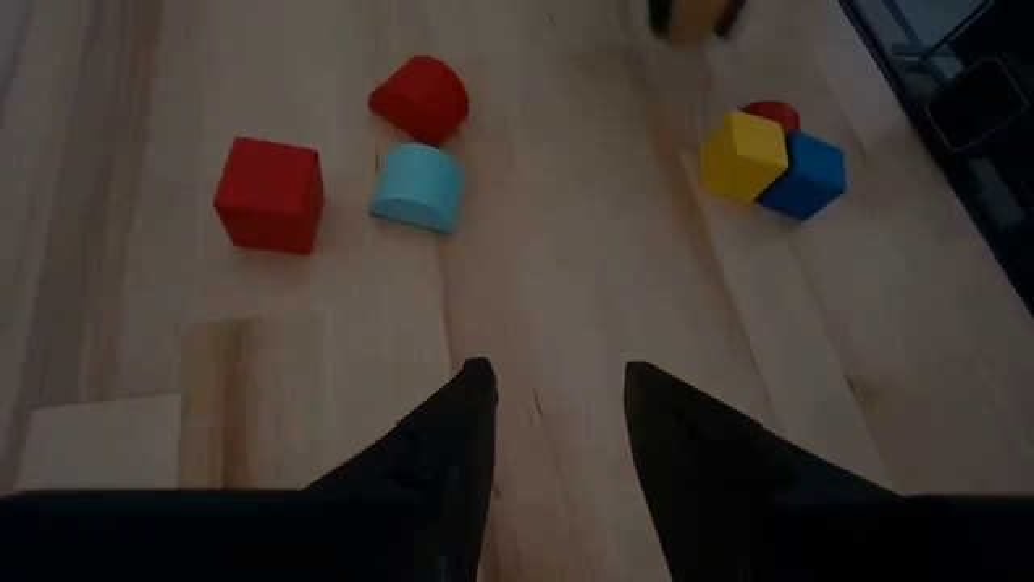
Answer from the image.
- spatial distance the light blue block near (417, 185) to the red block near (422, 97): 4.7 cm
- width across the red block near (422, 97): 3.8 cm
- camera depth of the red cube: 18.4 cm
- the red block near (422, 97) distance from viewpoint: 23.4 cm
